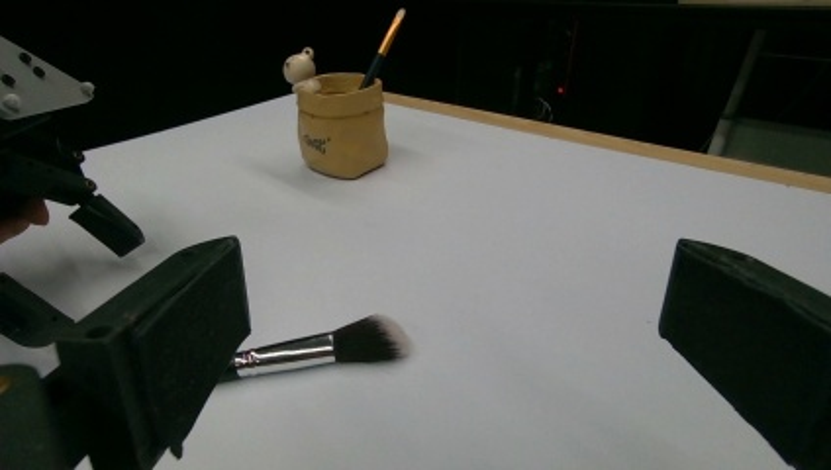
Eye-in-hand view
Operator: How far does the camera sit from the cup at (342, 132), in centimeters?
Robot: 36.1
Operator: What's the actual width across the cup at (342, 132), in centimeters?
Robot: 7.5
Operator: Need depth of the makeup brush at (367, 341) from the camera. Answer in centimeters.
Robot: 20.4
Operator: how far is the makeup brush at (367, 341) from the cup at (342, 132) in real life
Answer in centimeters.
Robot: 21.2
